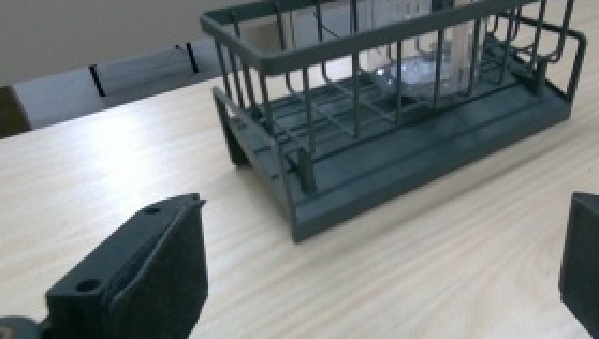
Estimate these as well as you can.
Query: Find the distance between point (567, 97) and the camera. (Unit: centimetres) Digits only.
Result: 32.8
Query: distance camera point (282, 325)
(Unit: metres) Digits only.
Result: 0.219
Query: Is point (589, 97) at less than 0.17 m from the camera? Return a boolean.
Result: false
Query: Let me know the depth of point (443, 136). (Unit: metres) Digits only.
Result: 0.300
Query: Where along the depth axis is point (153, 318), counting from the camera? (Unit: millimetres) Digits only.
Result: 77
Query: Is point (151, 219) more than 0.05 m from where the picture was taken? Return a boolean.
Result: true
